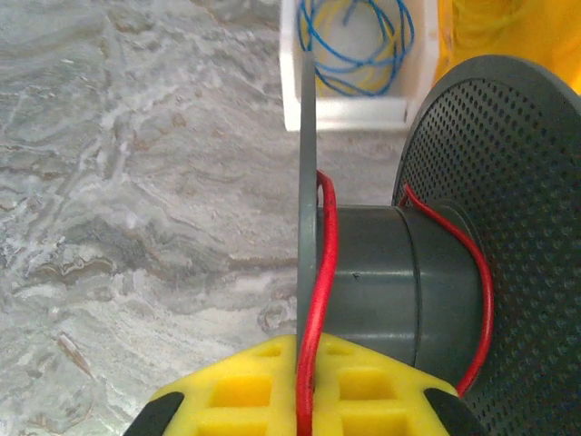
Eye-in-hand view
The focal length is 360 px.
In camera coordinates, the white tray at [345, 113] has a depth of 31 centimeters.
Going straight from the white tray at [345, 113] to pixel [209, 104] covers 14 centimeters.
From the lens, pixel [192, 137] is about 35 centimeters away.
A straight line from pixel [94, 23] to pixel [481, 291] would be 44 centimeters long.
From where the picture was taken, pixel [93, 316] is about 34 centimeters away.
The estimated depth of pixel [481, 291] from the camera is 12 centimeters.
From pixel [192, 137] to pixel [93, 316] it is 20 centimeters.
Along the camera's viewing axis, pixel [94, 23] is 37 centimeters out.
